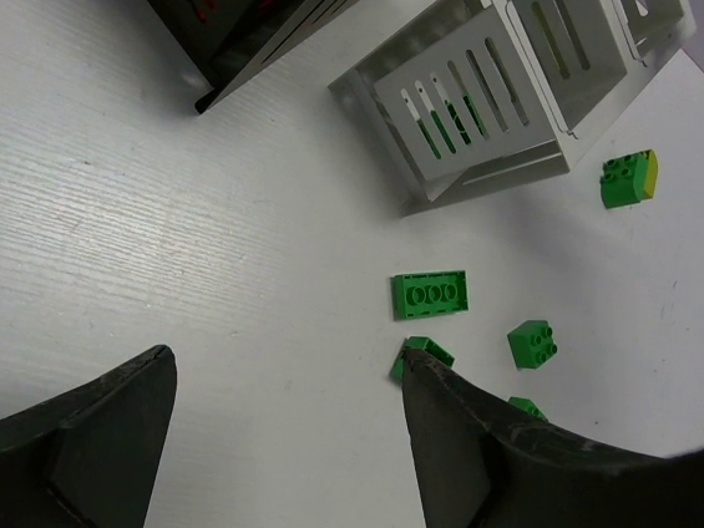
Operator: To move the small green brick at [533, 348] farther from the middle of the picture, which way would it have to go, right or left?
Robot: right
Operator: If the small green brick at [533, 348] were moved to the opposite side of the gripper, would it then be to the left of the gripper from the camera's view?
Robot: yes
